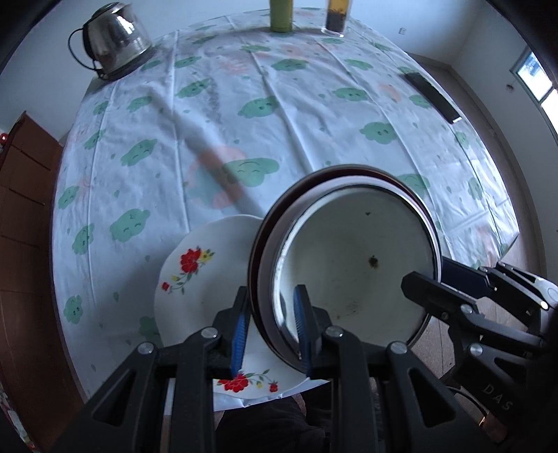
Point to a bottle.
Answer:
[280, 15]

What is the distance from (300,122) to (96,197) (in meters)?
0.34

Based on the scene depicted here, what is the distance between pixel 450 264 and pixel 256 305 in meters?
0.13

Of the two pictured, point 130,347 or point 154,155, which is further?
point 154,155

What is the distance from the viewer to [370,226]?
0.432 ft

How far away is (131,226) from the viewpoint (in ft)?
0.80

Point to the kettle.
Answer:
(115, 38)

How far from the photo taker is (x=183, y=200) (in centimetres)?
24.9

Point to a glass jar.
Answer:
(336, 17)

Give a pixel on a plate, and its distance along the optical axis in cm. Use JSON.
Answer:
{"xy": [195, 292], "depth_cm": 20.5}

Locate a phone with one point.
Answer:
(434, 97)

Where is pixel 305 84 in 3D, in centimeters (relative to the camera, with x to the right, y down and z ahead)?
(5.5, -26.4, 29.4)

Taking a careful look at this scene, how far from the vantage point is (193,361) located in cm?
6.1

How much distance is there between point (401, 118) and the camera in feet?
0.92

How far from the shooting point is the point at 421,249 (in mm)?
113

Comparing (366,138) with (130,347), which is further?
(366,138)

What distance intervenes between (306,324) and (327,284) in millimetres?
66

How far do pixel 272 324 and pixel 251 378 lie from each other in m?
0.12

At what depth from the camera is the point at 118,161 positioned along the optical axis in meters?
0.27

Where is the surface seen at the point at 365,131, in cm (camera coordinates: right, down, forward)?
(13.9, -16.0, 27.1)

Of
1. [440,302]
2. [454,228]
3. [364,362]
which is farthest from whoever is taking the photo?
[454,228]

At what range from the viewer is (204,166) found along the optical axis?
25.9cm
